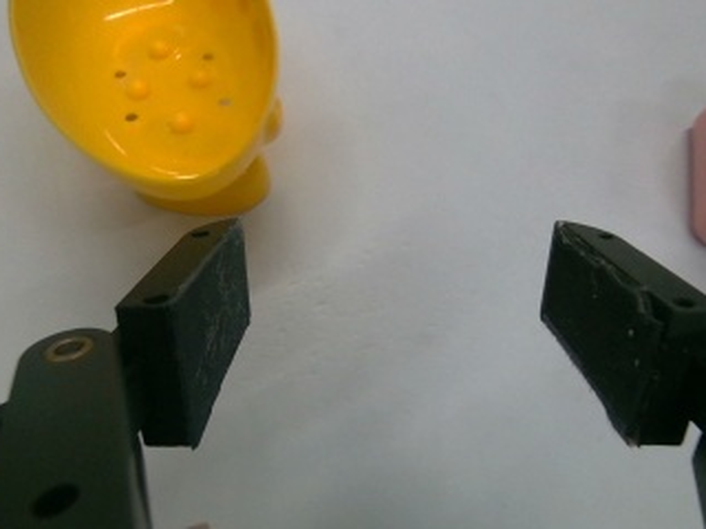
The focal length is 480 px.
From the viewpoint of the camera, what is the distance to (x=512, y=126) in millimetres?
219

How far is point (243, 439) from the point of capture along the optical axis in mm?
146

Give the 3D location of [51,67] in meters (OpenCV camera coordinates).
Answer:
(-0.091, -0.060, 0.145)

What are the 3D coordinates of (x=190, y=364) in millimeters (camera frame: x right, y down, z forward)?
(-27, 17, 80)

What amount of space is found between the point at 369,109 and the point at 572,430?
0.497 feet

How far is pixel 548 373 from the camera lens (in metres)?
0.168

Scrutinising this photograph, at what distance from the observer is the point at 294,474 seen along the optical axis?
0.143 metres

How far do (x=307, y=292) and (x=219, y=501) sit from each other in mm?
71

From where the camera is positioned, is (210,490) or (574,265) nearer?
(574,265)

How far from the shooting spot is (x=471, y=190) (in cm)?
20.0

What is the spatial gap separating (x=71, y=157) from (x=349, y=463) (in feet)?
0.495

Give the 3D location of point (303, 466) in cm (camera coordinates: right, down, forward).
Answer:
(-1.5, 6.1, 14.5)

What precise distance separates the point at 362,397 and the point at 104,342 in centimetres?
9.8

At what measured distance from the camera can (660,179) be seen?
0.713 ft

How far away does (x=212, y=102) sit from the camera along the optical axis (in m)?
0.171

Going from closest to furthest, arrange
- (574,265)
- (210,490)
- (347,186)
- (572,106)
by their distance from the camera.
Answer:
(574,265)
(210,490)
(347,186)
(572,106)

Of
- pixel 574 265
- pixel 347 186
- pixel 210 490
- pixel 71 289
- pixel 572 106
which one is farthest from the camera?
pixel 572 106

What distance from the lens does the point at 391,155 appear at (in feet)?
0.663

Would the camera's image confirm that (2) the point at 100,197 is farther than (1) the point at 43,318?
Yes

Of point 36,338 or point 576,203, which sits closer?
point 36,338

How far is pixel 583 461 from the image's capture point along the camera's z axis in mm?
156

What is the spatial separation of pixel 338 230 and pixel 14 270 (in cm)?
11.1

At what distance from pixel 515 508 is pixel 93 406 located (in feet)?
0.437
